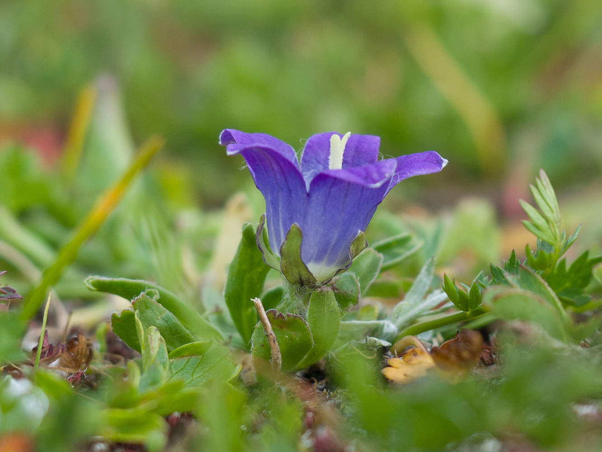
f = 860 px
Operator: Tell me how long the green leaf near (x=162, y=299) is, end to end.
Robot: around 18 mm
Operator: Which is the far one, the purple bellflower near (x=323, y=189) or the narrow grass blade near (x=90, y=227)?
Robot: the narrow grass blade
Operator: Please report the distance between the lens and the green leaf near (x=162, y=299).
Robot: around 109 mm
